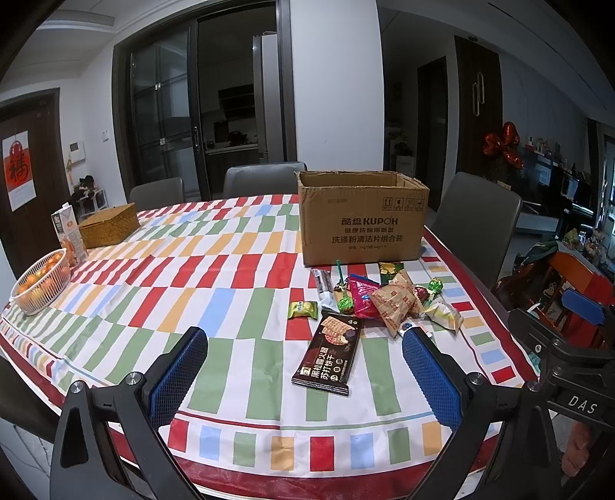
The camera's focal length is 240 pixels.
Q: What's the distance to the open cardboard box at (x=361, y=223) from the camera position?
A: Roughly 393 mm from the viewpoint.
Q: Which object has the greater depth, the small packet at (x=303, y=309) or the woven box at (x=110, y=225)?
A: Looks like the woven box.
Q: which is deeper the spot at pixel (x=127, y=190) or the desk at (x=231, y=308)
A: It's the spot at pixel (x=127, y=190).
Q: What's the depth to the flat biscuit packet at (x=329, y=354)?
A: The depth is 256 mm.
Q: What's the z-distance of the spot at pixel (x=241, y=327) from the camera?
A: Estimated at 317 mm.
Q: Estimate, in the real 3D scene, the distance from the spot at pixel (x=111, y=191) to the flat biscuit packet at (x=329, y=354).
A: ~2373 mm
